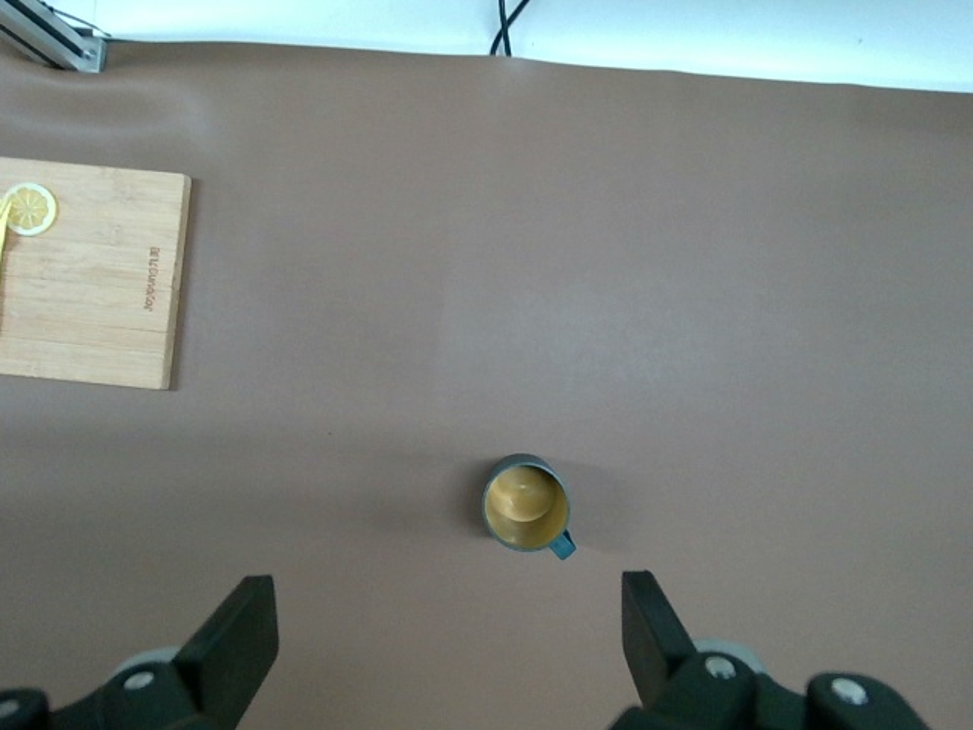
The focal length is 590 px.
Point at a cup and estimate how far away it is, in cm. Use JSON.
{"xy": [528, 505], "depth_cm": 63.5}
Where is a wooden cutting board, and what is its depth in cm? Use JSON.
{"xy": [84, 289], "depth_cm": 64.0}
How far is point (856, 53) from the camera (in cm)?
64.0
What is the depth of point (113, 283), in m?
0.640
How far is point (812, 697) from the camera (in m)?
0.097
